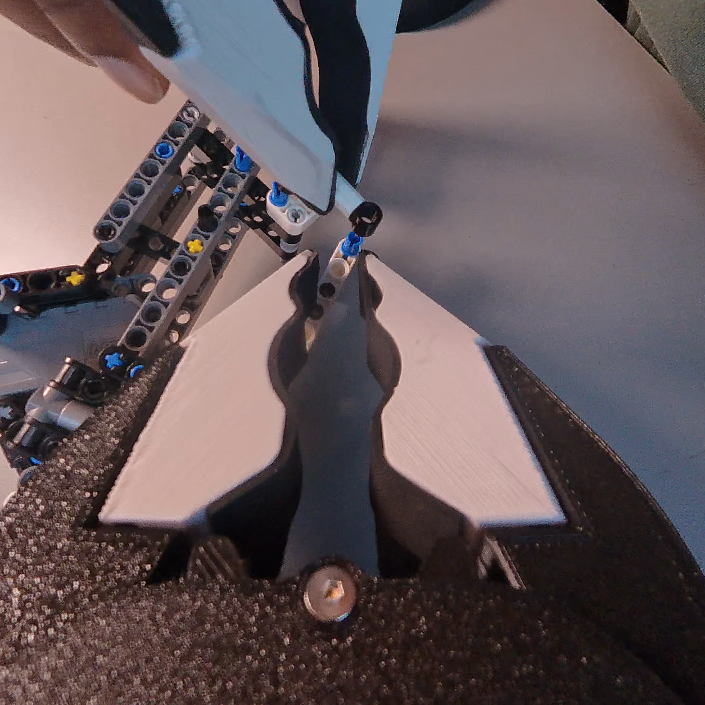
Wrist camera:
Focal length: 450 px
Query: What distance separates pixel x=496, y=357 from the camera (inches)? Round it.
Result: 4 inches
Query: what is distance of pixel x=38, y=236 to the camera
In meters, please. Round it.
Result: 0.21 meters
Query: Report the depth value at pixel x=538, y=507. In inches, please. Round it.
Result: 3 inches
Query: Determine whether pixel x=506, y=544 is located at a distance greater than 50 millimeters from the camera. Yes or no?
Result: yes
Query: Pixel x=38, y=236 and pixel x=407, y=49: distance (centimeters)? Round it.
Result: 21 centimeters
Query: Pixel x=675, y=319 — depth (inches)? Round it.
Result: 7 inches
